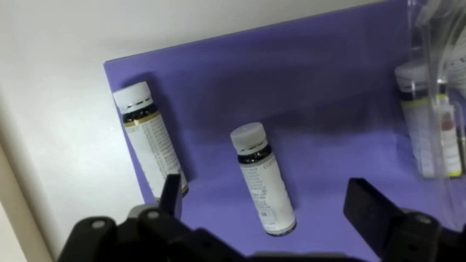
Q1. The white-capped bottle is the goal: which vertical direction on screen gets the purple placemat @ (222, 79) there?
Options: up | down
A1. down

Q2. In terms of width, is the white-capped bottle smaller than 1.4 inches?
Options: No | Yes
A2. Yes

